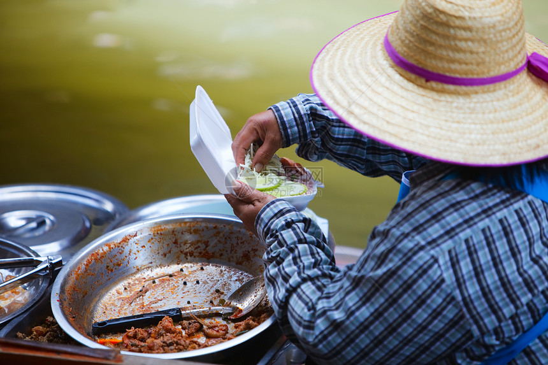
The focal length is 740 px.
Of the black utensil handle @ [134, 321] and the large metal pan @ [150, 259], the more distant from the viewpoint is the large metal pan.
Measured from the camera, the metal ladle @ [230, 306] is 1.39 m away.
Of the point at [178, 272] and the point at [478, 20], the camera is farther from the point at [178, 272].
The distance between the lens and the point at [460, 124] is 1.15 m.
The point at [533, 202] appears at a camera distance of 1.15 m.
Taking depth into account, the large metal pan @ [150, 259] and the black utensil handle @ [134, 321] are 0.22 m apart.
